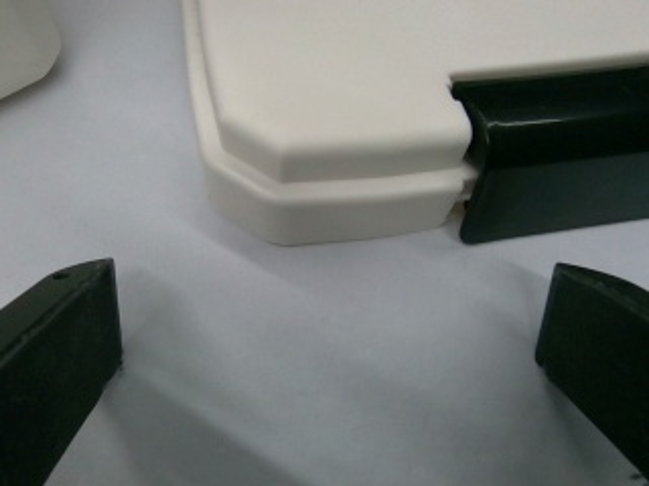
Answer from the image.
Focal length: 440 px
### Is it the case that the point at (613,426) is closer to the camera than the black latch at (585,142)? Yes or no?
Yes.

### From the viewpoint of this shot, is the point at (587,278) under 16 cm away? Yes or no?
Yes.

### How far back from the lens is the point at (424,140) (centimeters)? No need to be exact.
9 cm from the camera.

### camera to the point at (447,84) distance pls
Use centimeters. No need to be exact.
Estimated at 10 cm.

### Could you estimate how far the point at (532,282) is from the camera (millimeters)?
It's 108 mm away.

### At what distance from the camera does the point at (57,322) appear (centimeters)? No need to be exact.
6 cm from the camera.

